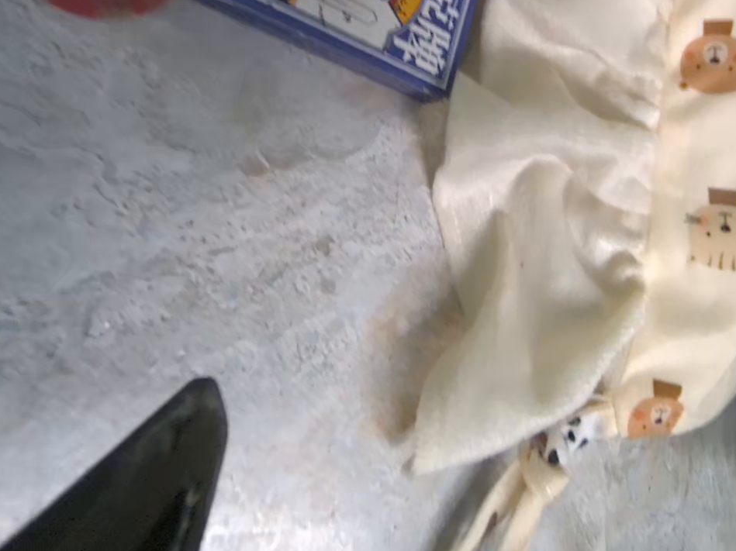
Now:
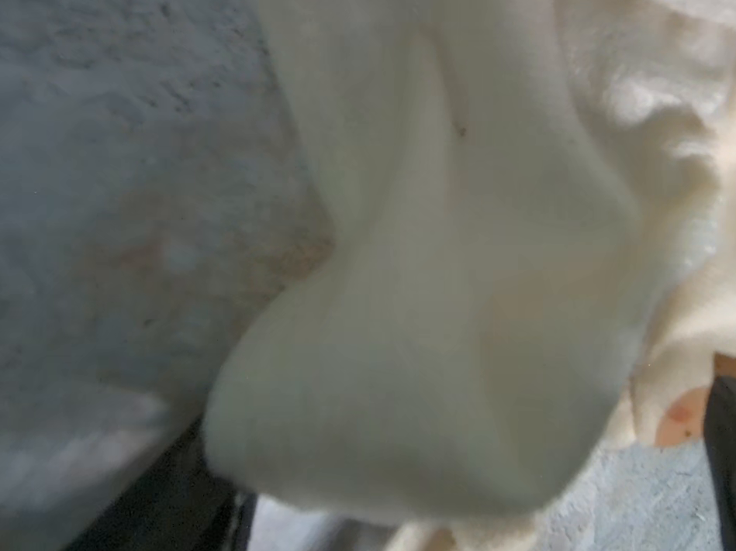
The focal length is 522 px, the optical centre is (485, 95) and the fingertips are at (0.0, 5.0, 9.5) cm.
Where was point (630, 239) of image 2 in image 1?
[604, 316]
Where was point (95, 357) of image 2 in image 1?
[372, 373]
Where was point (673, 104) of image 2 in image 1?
[620, 250]
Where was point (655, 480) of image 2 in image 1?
[647, 512]
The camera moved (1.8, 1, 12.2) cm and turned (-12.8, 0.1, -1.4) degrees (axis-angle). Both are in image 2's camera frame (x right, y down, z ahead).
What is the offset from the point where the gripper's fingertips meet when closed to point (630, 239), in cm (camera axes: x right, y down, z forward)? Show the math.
Match in image 1: (604, 316)
Lens distortion: small, but non-square pixels can throw off triangulation
Estimated depth ≈ 8.7 cm
Right of the camera = (x - centre x) * depth / focal length = (630 - 485) * 8.7 / 522 = 2.4 cm
Down from the camera = (y - centre y) * depth / focal length = (239 - 95) * 8.7 / 522 = 2.4 cm
From the fingertips = (right, down, depth) - fingertips = (2.4, 2.4, 8.7) - (0.0, 5.0, 9.5) = (2.4, -2.6, -0.8) cm
Between the fingers? no
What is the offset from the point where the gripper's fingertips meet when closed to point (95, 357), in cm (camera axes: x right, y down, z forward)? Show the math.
Match in image 1: (372, 373)
Lens distortion: small
Without the rotation = (372, 373) rotated by (12.8, -0.1, 1.4) degrees = (376, 235)
Shift in x = 376 - 95 = 281 px
Pixels from centre = 376 - 485 = -109 px
Depth = (focal length * move right - pixels from centre * move ahead) / shift = (522 * 1.8 - (-109) * 12.2) / 281 = (939.6 - (-1329.8)) / 281 = 2269.4 / 281 = 8.1 cm
Right of the camera ≈ -6.1 cm
Down from the camera ≈ 3.8 cm
From the fingertips = (right, down, depth) - fingertips = (-6.1, 3.8, 8.1) - (0.0, 5.0, 9.5) = (-6.1, -1.2, -1.4) cm
Between the fingers? no
